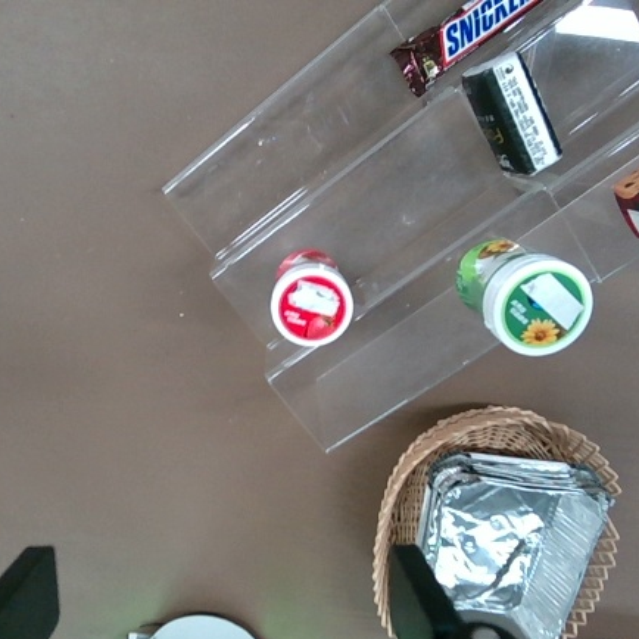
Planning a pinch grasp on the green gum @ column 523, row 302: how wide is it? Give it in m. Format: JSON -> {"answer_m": 0.053}
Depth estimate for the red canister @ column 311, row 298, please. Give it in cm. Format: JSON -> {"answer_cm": 38.7}
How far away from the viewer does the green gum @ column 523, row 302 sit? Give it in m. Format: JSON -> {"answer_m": 0.312}
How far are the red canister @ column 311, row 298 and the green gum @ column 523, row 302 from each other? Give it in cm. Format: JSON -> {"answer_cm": 13.4}
